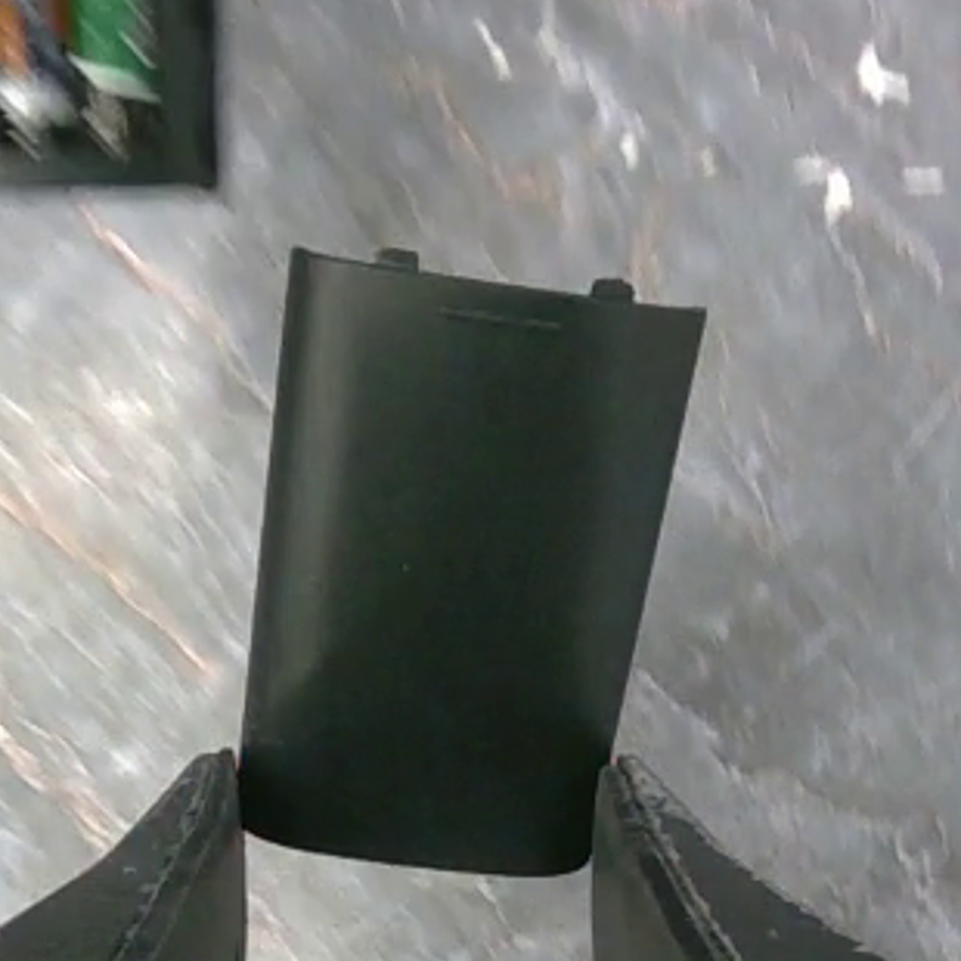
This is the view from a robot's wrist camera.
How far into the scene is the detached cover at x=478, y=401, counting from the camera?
12.5 cm
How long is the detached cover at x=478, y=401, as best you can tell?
5.9 cm
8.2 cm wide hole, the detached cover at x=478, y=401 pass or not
yes
